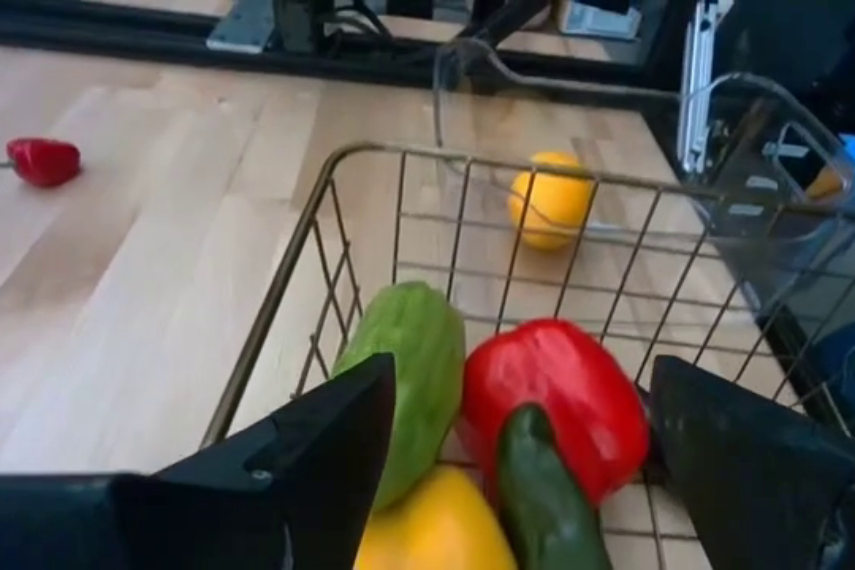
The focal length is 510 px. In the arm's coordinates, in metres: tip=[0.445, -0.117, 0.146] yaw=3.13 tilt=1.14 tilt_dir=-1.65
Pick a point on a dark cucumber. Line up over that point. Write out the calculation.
Dark cucumber: at (539, 491)
Going straight down, the gripper lands at: (477, 513)
Offset right in the image ≈ 0.021 m
Offset up in the image ≈ 0.008 m
Image right, in the arm's axes = (cos(yaw), sin(yaw)) = (cos(3.13), sin(3.13)) = (-1.000, 0.012)
Image up, in the arm's axes = (-sin(yaw), cos(yaw)) = (-0.012, -1.000)
Move = offset right · image right + offset up · image up = 0.021 · (-1.000, 0.012) + 0.008 · (-0.012, -1.000) = (-0.021, -0.008) m
Target = tip + move = (0.445, -0.117) + (-0.021, -0.008) = (0.424, -0.125) m
Distance to move = √((-0.021)² + (-0.008)²) = 0.022 m
Lined up before moving (within 0.02 m)? 0.022 ≥ 0.02, so no
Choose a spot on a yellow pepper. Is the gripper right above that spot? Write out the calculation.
Yellow pepper: at (434, 531)
Going straight down, the gripper lands at: (477, 513)
Offset right in the image ≈ -0.013 m
Offset up in the image ≈ -0.006 m
Image right, in the arm's axes = (cos(yaw), sin(yaw)) = (cos(3.13), sin(3.13)) = (-1.000, 0.012)
Image up, in the arm's axes = (-sin(yaw), cos(yaw)) = (-0.012, -1.000)
Move = offset right · image right + offset up · image up = -0.013 · (-1.000, 0.012) + (-0.006) · (-0.012, -1.000) = (0.013, 0.006) m
Target = tip + move = (0.445, -0.117) + (0.013, 0.006) = (0.458, -0.111) m
Distance to move = √(0.013² + 0.006²) = 0.014 m
Lined up (within 0.02 m)? 0.014 < 0.02, so yes
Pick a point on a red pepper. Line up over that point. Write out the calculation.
Red pepper: at (545, 402)
Going straight down, the gripper lands at: (477, 513)
Offset right in the image ≈ 0.027 m
Offset up in the image ≈ 0.045 m
Image right, in the arm's axes = (cos(yaw), sin(yaw)) = (cos(3.13), sin(3.13)) = (-1.000, 0.012)
Image up, in the arm's axes = (-sin(yaw), cos(yaw)) = (-0.012, -1.000)
Move = offset right · image right + offset up · image up = 0.027 · (-1.000, 0.012) + 0.045 · (-0.012, -1.000) = (-0.028, -0.045) m
Target = tip + move = (0.445, -0.117) + (-0.028, -0.045) = (0.417, -0.162) m
Distance to move = √((-0.028)² + (-0.045)²) = 0.053 m
Lined up before moving (within 0.02 m)? 0.053 ≥ 0.02, so no
